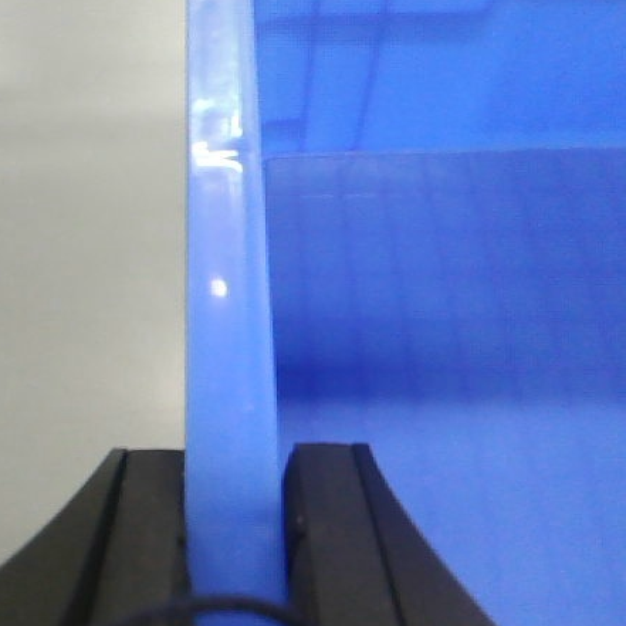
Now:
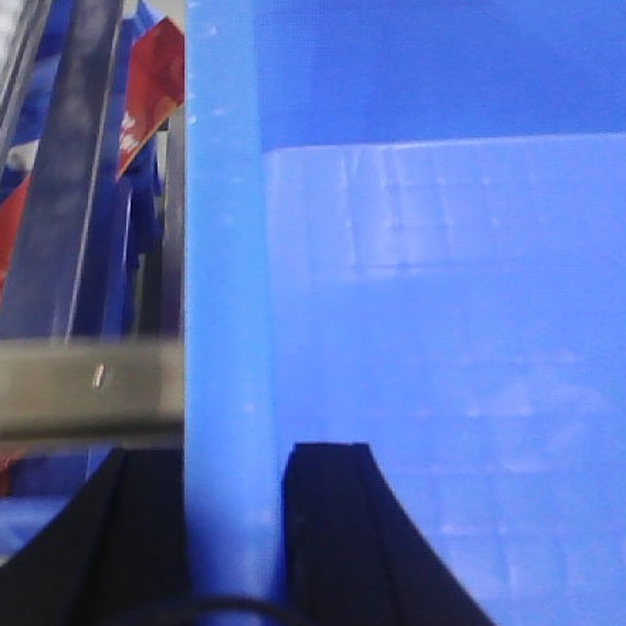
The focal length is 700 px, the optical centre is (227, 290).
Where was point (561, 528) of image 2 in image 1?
[555, 527]
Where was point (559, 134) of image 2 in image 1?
[555, 131]
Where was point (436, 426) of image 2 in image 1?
[432, 426]
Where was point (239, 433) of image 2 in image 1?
moved
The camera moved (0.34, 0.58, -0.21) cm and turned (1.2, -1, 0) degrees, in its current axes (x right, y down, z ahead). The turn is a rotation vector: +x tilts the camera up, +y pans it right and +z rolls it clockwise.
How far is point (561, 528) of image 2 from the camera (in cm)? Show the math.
Same point in image 1: (555, 527)
Lens distortion: small
Corrected for the turn = (555, 527) rotated by (-1.2, 1, 0) degrees = (573, 546)
Shift in y = 546 − 528 = 18 px
Pixels from centre = 546 − 290 = 256 px
Depth = (focal length × move down − pixels from centre × move ahead) ÷ shift = (700 × 0.58 − 256 × (-0.21)) ÷ 18 = (406 − (-53.76)) ÷ 18 = 459.76 ÷ 18 = 25.5 cm
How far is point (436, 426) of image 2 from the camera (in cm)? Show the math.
Same point in image 1: (432, 426)
Lens distortion: small
Corrected for the turn = (432, 426) rotated by (-1.2, 1, 0) degrees = (446, 442)
Shift in y = 442 − 426 = 16 px
Pixels from centre = 442 − 290 = 152 px
Depth = (focal length × move down − pixels from centre × move ahead) ÷ shift = (700 × 0.58 − 152 × (-0.21)) ÷ 16 = (406 − (-31.92)) ÷ 16 = 437.92 ÷ 16 = 27.4 cm
